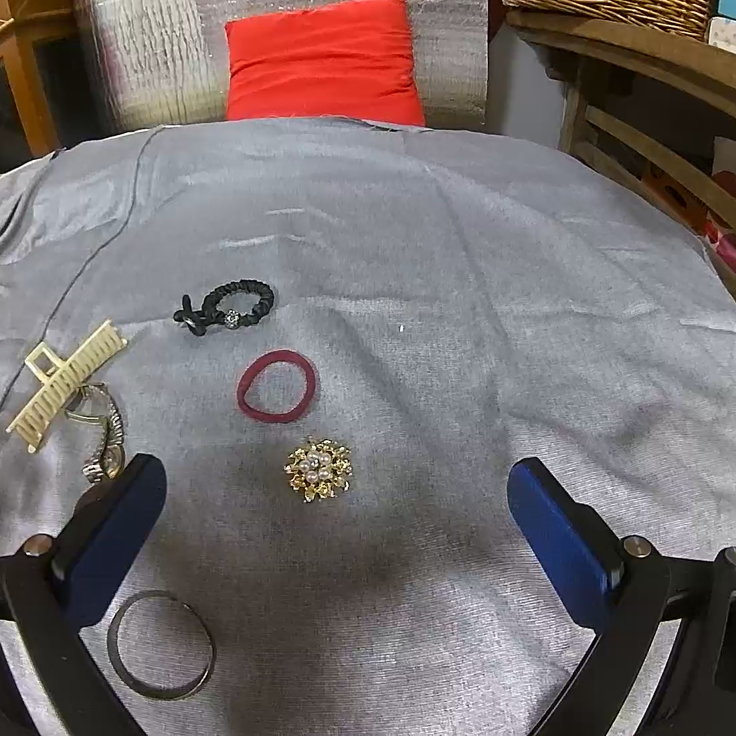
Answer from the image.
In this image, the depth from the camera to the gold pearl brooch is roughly 0.214 m.
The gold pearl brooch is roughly 0.035 m across.
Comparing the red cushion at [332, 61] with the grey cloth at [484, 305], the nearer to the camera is the grey cloth.
